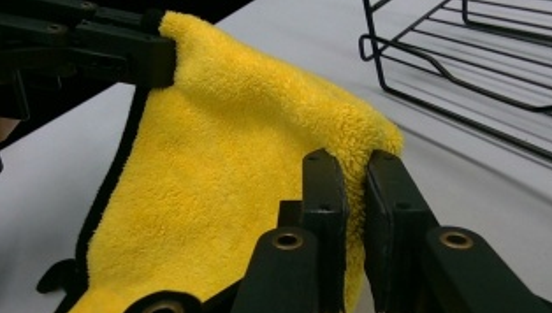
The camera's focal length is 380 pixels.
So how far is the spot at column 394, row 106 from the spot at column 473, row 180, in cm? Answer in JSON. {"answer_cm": 8.5}
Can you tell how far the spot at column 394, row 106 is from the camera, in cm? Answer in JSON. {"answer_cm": 27.0}
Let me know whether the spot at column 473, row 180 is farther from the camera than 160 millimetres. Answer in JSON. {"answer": true}
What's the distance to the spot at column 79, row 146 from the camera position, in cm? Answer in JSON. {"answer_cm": 37.3}
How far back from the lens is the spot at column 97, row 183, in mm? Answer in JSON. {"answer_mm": 323}
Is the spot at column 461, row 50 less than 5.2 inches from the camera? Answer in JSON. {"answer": false}
